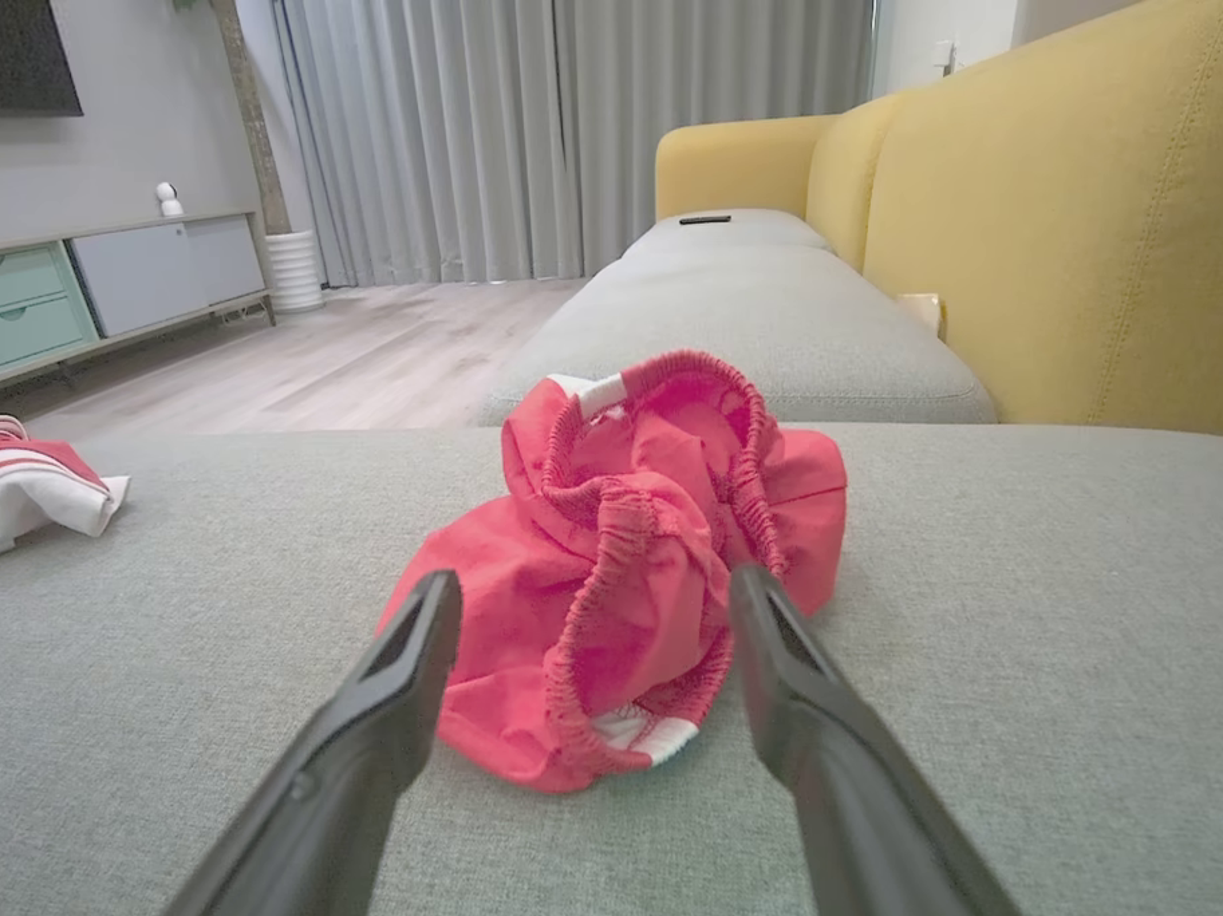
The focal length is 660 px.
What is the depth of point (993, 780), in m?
0.202
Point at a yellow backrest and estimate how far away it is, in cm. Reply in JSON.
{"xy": [1158, 198], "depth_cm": 49.2}
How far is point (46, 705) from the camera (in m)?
0.261
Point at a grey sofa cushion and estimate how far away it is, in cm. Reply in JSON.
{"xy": [1128, 624], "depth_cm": 25.5}
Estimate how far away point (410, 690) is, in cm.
8.3
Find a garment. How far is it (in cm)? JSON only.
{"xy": [670, 524], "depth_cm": 19.4}
